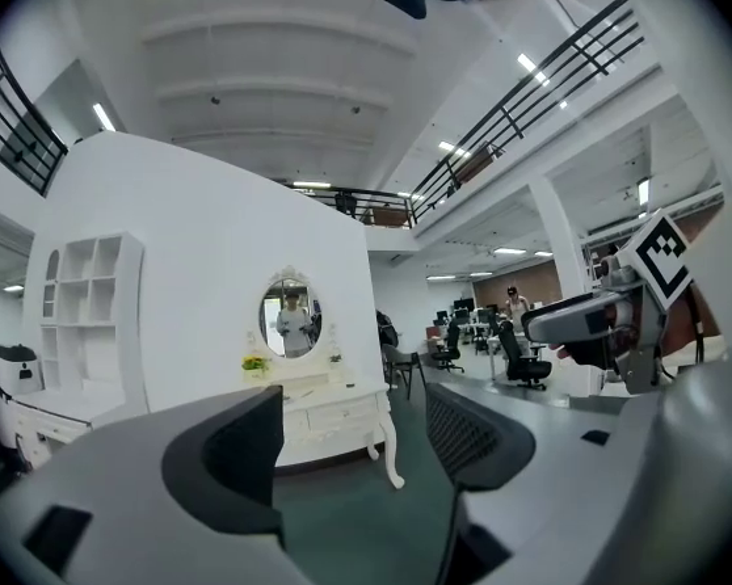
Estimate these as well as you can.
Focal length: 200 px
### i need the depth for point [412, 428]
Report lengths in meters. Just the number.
1.678

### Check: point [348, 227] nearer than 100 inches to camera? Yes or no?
Yes.

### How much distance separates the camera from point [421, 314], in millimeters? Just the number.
4570

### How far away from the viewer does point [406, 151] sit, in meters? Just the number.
3.860

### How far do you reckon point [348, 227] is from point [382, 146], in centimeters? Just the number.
410.7

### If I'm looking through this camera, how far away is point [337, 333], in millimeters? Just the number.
1466

